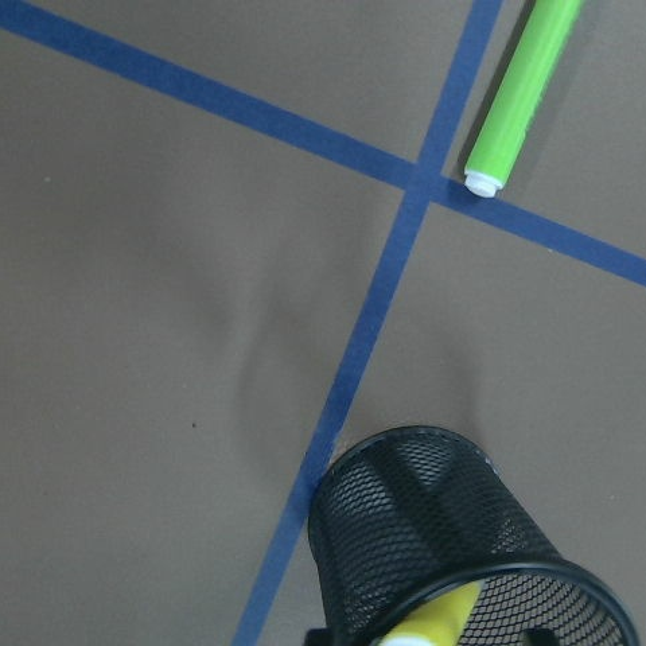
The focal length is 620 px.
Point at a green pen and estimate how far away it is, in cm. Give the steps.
Location: (491, 158)
Opposite edges: (501, 85), (540, 102)
Apparent size = sqrt((540 - 501)^2 + (102 - 85)^2) = 43 px
True size: about 1.5 cm
Distance from the camera = focal length * true size / apparent size = 620 * 1.5 / 43 = 21.6 cm
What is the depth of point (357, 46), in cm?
21.3
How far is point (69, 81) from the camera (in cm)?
19.7
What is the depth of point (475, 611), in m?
0.23
